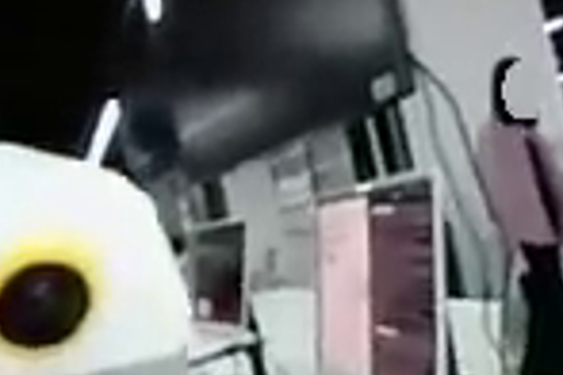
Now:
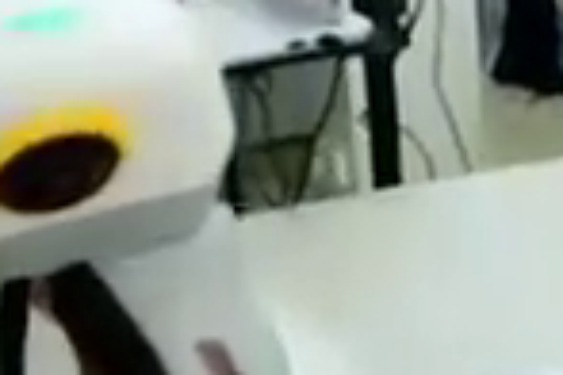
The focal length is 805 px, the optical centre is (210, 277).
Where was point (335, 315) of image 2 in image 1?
out of view
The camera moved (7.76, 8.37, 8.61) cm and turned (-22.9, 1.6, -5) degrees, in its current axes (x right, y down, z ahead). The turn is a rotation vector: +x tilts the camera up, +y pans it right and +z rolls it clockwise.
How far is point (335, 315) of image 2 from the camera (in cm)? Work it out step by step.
Match in image 1: out of view, so can't triangulate
Estimated depth: about 47.0 cm
